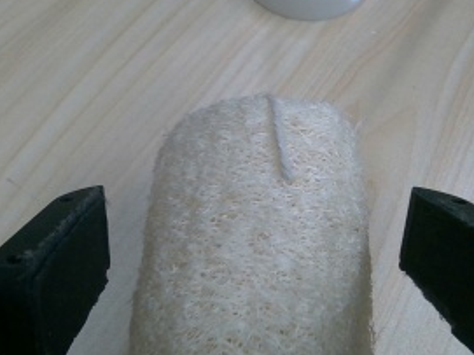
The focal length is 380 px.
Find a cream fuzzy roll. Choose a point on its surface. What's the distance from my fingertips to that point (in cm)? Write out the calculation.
Where the fingertips would meet: pixel (254, 209), depth ≈ 11.4 cm
Cream fuzzy roll: pixel (250, 312), depth ≈ 7.9 cm
Ahead = object depth − fingertip depth = 7.9 − 11.4 = -3.5 cm
Right of the fingertips ≈ -0.4 cm
Down from the fingertips ≈ 1.9 cm
Distance = √(ahead² + right² + down²) = √((-3.5)² + (-0.4)² + 1.9²) = 4.0 cm
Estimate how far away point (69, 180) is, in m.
0.157
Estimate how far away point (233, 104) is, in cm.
10.1
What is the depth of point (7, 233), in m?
0.149
